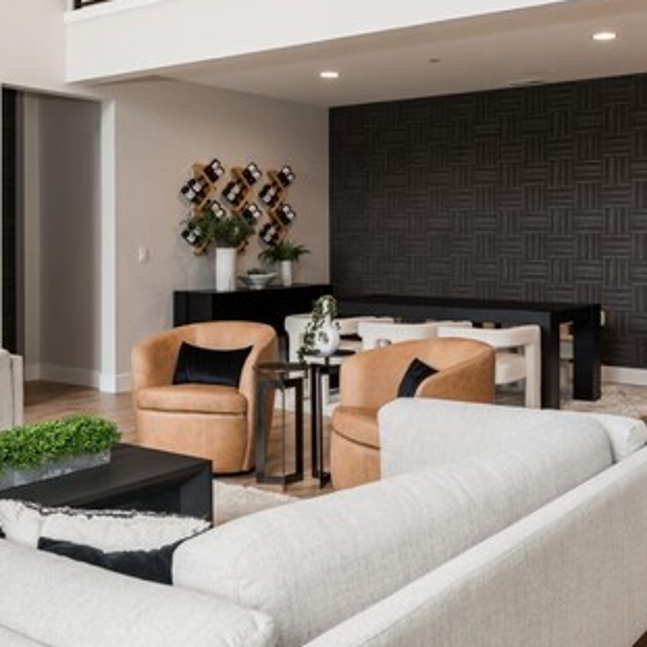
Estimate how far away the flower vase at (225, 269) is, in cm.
758.6
